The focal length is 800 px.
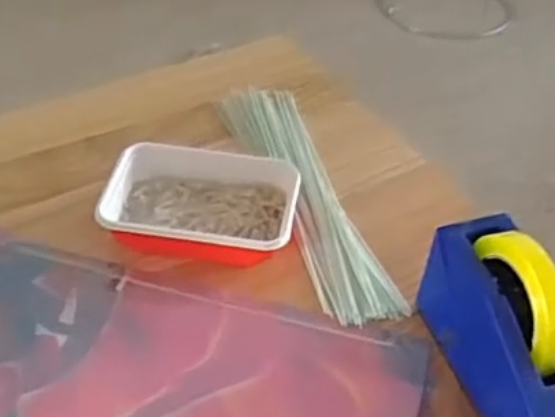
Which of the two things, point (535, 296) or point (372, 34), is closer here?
point (535, 296)

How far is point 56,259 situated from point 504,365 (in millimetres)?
386

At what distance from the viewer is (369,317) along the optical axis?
66.1 cm

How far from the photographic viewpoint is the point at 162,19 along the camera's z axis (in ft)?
6.94

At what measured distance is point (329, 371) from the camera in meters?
0.62

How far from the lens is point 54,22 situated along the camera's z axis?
202.5 cm

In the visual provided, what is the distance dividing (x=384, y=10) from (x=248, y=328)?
5.644ft

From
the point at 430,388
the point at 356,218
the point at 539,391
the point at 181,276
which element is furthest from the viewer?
the point at 356,218

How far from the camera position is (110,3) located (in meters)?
2.04

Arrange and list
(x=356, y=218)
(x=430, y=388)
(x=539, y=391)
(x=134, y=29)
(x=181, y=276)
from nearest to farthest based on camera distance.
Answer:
(x=539, y=391) < (x=430, y=388) < (x=181, y=276) < (x=356, y=218) < (x=134, y=29)

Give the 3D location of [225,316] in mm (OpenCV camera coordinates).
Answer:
(-42, 88, 655)

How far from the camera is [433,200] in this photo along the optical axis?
2.631 feet

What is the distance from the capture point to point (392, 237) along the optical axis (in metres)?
0.78

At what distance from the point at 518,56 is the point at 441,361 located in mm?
1612

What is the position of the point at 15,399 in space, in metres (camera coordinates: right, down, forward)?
(-0.191, 0.140, 0.591)

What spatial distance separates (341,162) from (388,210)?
0.08 metres

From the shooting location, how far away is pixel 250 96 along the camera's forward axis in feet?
2.88

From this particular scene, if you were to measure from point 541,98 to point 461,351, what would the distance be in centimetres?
160.0

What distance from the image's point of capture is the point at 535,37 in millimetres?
2088

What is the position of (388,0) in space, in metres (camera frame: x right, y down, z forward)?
(0.310, -0.579, 2.213)

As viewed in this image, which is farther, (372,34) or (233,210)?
(372,34)

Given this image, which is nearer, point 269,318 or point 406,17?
point 269,318

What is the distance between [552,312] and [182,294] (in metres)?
0.30
